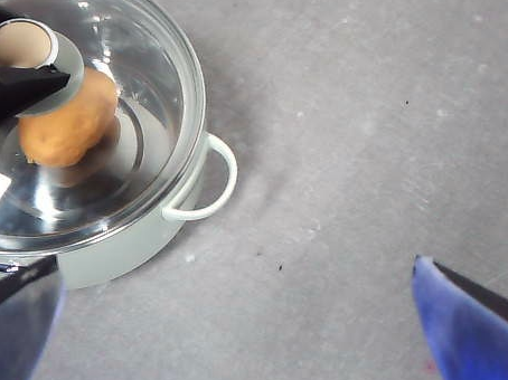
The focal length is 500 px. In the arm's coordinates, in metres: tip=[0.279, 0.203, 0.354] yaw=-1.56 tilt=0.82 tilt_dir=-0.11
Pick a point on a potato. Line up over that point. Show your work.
Potato: pixel (67, 125)
Where the gripper would land: (180, 364)
Error right in the picture: about -0.105 m
Error up in the picture: about 0.168 m
Picture right, in the arm's axes = (cos(yaw), sin(yaw)) = (cos(-1.56), sin(-1.56)) = (0.011, -1.000)
Picture up, in the arm's axes = (-sin(yaw), cos(yaw)) = (1.000, 0.011)
Move = error right * picture right + error up * picture up = -0.105 * (0.011, -1.000) + 0.168 * (1.000, 0.011) = (0.167, 0.107) m
Target = tip + move = (0.279, 0.203) + (0.167, 0.107) = (0.446, 0.310) m
Distance to move = sqrt(0.167^2 + 0.107^2) = 0.198 m
Already lined up (within 0.02 m)? 0.198 >= 0.02, so no
